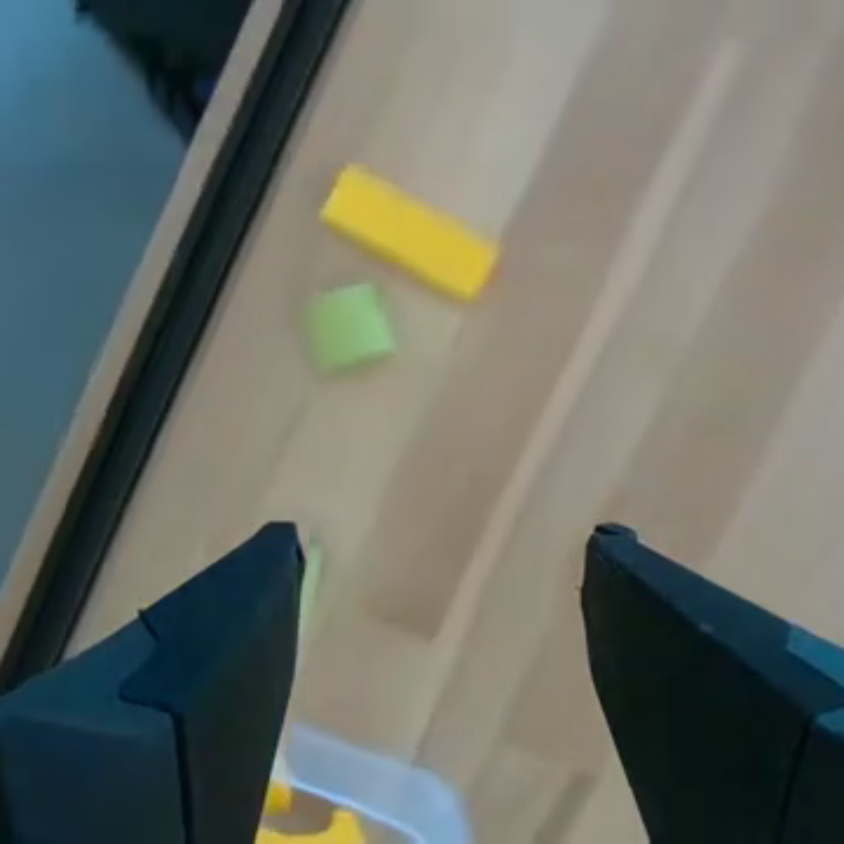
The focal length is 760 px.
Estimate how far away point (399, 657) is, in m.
0.33
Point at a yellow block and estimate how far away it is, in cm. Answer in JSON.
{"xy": [411, 230], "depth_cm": 31.3}
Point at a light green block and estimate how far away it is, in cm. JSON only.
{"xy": [352, 329], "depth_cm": 31.9}
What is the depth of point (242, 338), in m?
0.33
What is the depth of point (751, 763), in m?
0.06
